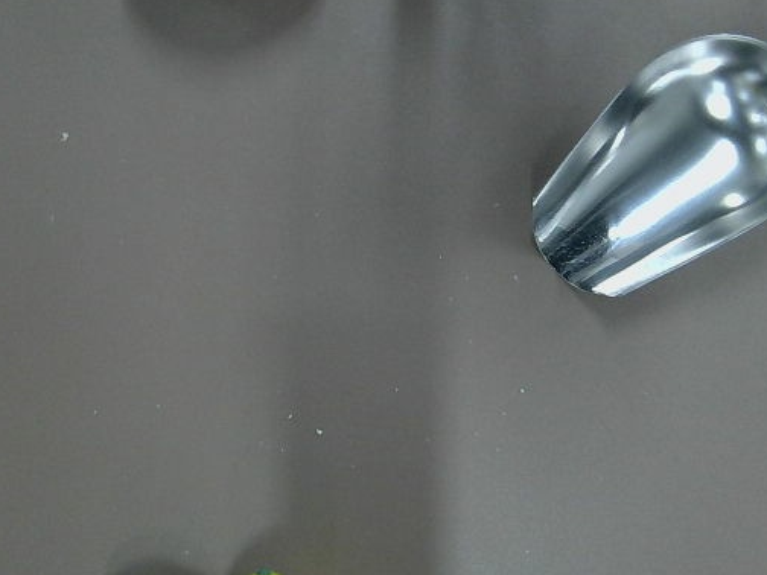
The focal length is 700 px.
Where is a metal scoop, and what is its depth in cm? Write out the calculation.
Pixel: (706, 145)
Opposite edges: (663, 54), (757, 223)
Size in the image = √((757 − 663)² + (223 − 54)²) = 193 px
Actual size ≈ 9.8 cm
Depth = focal length × actual size / size in the image = 700 × 9.8 / 193 = 35.5 cm
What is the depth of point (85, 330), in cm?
43.5
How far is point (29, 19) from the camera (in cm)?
45.7
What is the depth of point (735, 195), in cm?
35.6
